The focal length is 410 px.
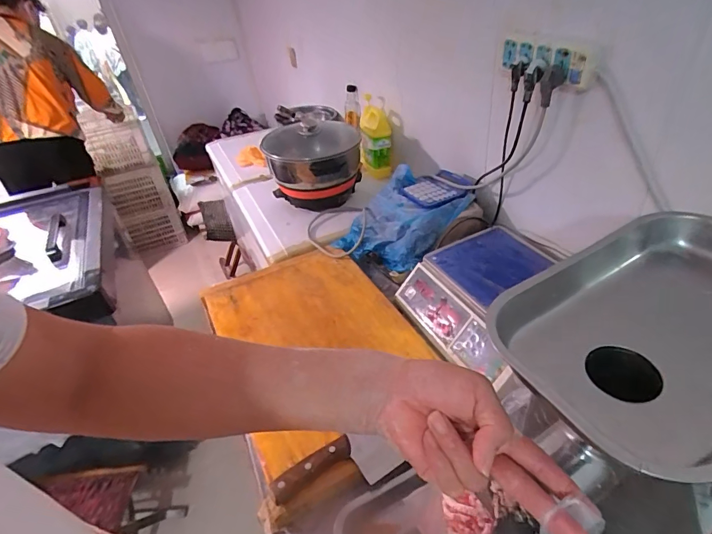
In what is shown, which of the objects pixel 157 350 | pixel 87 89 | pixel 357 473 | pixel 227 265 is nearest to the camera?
pixel 157 350

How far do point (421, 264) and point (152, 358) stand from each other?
0.661 metres

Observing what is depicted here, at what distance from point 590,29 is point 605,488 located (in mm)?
778

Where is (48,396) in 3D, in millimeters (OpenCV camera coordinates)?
(-226, 96, 327)

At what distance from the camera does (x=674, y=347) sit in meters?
0.338

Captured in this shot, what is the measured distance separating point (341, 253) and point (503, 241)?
1.340ft

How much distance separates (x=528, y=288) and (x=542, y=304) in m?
0.024

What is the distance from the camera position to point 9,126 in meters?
1.892

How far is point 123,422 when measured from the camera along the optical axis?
34.6cm

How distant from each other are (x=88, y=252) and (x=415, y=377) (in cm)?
156.4

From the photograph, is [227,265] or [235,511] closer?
[235,511]

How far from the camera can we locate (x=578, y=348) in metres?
0.346

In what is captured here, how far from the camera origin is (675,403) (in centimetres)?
29.7

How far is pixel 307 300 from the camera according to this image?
949 millimetres

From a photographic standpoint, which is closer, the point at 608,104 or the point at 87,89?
the point at 608,104

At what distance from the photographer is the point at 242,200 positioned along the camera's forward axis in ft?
4.739

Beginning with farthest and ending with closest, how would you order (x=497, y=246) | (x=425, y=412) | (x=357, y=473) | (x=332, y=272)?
(x=332, y=272), (x=497, y=246), (x=357, y=473), (x=425, y=412)

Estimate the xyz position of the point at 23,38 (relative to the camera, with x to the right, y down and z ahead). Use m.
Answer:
(-1.382, -0.956, 1.852)

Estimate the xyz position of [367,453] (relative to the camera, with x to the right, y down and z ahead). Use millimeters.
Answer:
(20, 278, 611)

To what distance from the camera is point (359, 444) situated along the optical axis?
0.634 metres

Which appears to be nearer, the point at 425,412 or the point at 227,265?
the point at 425,412

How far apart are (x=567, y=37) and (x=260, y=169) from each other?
1.099 m

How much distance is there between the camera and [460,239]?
0.976 meters
